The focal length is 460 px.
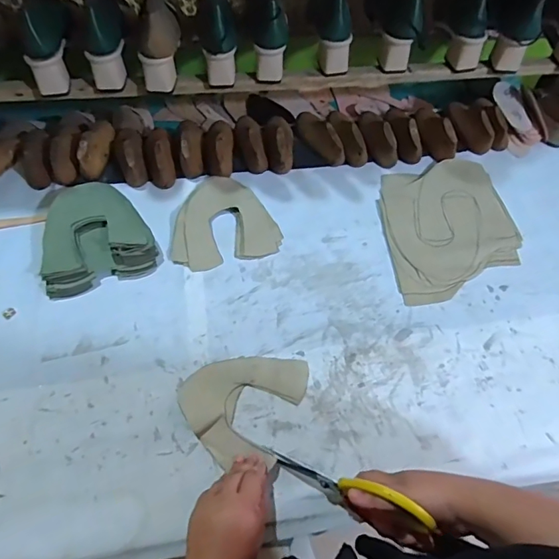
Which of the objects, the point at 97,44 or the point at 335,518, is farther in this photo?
the point at 97,44

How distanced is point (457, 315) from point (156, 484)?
0.486 meters

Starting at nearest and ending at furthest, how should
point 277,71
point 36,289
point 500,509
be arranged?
point 500,509, point 36,289, point 277,71

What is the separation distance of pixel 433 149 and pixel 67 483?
2.603 ft

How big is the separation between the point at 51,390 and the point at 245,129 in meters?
0.524

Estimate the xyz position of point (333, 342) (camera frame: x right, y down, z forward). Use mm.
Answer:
(80, 93, 673)

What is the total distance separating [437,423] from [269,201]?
438 millimetres

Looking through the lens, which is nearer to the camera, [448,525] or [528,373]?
[448,525]

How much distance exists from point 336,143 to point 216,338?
1.333ft

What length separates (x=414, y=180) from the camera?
821mm

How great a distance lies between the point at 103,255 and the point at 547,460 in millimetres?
692

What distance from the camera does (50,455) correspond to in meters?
0.590

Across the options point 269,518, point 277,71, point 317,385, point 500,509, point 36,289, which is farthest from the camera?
point 277,71

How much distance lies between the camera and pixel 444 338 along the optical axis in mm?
677

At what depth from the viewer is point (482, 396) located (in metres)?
0.637

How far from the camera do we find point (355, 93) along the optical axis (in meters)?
1.144

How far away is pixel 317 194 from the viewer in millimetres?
805

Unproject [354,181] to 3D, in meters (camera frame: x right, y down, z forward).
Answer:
(0.136, -0.179, 0.826)

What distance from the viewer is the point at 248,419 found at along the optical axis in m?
0.613

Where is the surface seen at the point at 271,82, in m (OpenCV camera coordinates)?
(-0.014, -0.351, 0.805)

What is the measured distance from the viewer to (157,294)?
2.322 feet

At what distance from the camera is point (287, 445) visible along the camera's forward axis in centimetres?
59.3

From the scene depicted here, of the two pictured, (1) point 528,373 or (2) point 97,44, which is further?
(2) point 97,44
